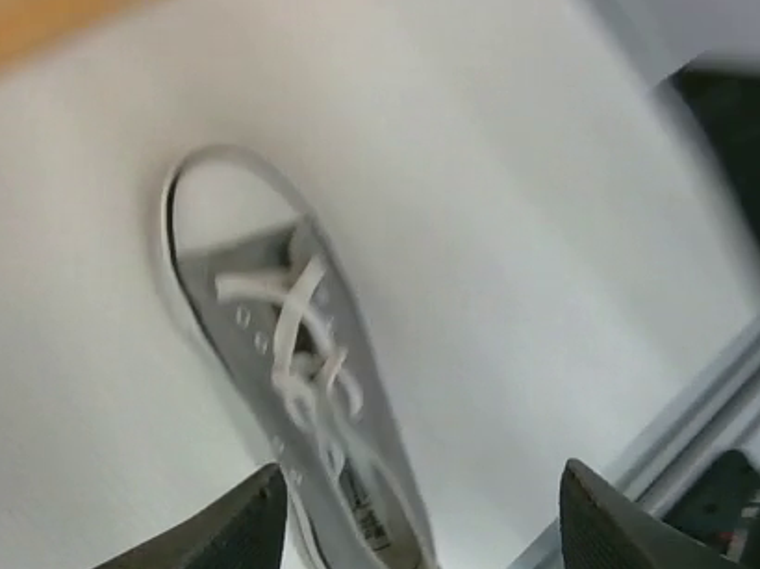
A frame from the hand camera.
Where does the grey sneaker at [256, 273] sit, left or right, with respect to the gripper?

I'd say left.

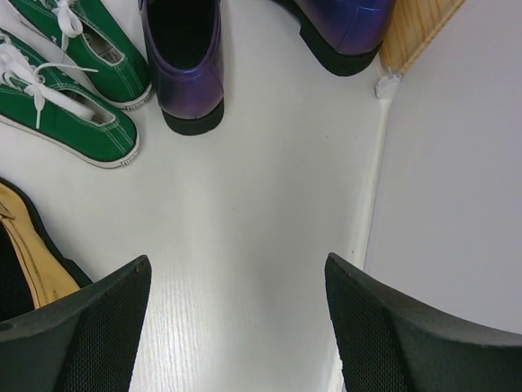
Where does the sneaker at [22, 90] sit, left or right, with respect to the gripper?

I'd say left.

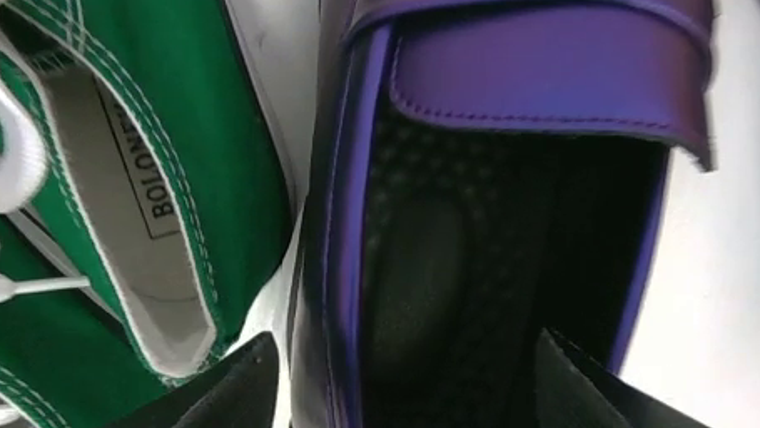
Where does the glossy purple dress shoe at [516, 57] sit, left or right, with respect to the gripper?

I'd say right.

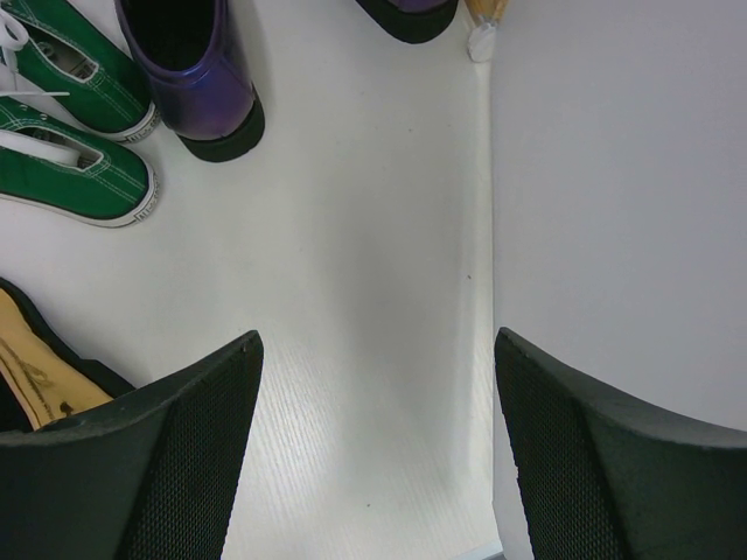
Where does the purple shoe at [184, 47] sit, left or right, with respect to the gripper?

I'd say left.

